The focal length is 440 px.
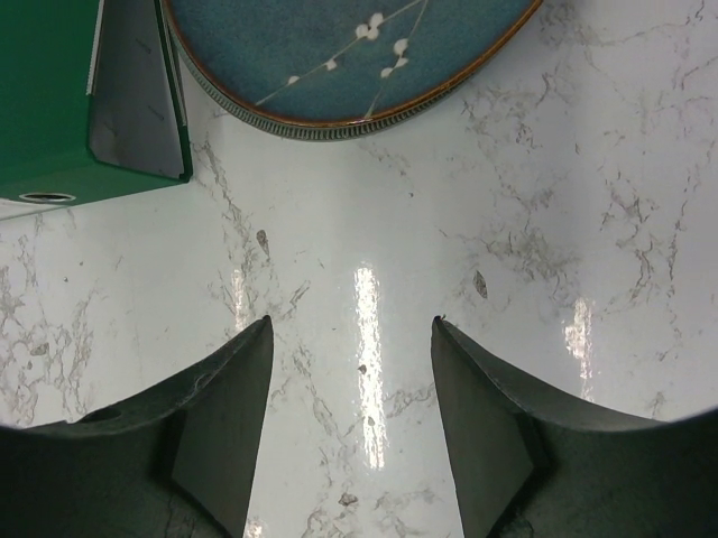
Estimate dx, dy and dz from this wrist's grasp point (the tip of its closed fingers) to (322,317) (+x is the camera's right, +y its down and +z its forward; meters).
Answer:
(-0.018, 0.007, 0.104)

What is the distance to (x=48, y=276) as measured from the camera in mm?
344

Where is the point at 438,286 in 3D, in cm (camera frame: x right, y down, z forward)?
(4.2, 0.8, 22.5)

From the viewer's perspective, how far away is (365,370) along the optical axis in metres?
0.246

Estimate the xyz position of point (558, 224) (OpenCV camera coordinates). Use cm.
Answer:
(9.3, -2.1, 20.1)

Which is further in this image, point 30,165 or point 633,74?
point 30,165

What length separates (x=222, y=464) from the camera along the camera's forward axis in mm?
94

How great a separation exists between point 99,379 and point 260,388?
0.266 meters

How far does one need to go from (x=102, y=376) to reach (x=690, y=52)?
0.401 meters

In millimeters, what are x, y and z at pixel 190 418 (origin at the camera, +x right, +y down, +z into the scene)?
(-29, 26, 76)

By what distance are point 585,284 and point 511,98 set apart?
0.093 m

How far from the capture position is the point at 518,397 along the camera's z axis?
82 millimetres

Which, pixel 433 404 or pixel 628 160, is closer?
pixel 628 160

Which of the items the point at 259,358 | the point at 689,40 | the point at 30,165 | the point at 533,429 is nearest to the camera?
the point at 533,429

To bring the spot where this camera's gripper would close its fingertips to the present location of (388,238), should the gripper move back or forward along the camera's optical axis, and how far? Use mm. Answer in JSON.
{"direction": "forward", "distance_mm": 84}

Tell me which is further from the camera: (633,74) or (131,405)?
(633,74)

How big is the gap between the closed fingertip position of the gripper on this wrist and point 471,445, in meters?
0.060

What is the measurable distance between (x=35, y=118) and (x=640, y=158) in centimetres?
29.8

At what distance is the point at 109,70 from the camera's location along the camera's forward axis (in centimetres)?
23.5

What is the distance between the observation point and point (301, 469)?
0.882ft

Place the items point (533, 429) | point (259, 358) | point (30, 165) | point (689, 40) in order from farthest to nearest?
point (30, 165) → point (689, 40) → point (259, 358) → point (533, 429)

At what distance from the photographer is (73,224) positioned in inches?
12.86

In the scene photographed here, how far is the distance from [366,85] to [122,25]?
0.542 feet

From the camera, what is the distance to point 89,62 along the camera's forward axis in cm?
22.1

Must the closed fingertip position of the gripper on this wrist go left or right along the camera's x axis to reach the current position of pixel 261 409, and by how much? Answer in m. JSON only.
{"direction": "left", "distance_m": 0.027}

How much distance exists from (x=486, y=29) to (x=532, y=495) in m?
0.170

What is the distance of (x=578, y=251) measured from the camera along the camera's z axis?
0.653ft
